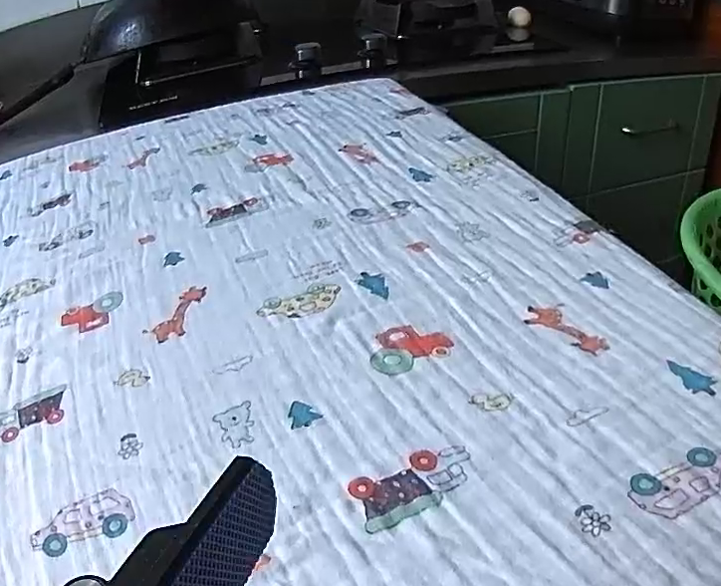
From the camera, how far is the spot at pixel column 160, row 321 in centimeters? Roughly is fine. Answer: 36 centimetres
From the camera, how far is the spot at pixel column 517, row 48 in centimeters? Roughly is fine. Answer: 94 centimetres
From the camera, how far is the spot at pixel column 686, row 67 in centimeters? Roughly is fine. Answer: 95 centimetres
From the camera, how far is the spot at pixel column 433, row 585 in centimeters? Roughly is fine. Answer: 21 centimetres
